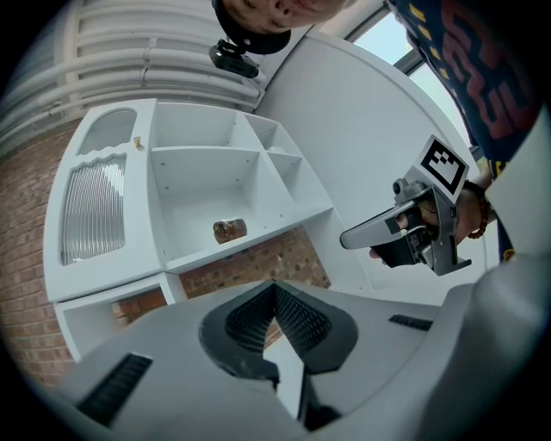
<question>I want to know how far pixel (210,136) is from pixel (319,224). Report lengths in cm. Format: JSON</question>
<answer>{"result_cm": 79.4}</answer>
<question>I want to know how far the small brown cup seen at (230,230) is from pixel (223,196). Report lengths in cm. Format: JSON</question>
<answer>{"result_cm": 30.2}</answer>
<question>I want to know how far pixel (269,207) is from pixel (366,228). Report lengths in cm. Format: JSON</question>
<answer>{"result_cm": 41.6}</answer>
